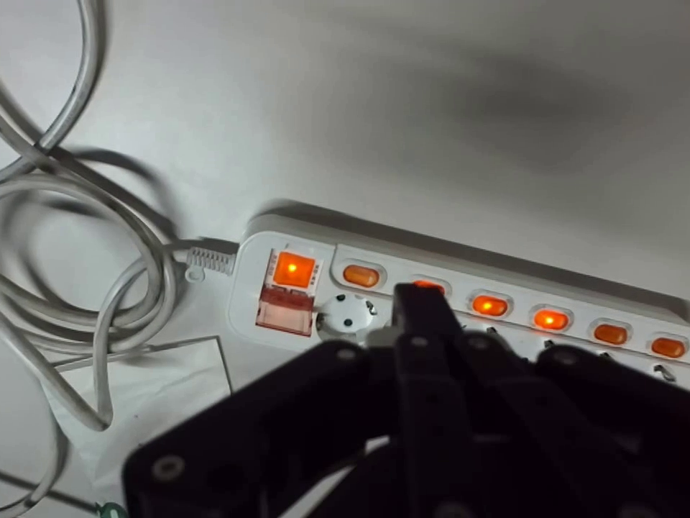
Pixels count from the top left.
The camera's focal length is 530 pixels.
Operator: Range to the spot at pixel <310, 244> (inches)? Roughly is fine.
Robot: approximately 12 in
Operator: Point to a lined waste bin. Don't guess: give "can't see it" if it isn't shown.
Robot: can't see it
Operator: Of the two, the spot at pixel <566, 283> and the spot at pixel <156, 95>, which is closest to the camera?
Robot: the spot at pixel <156, 95>
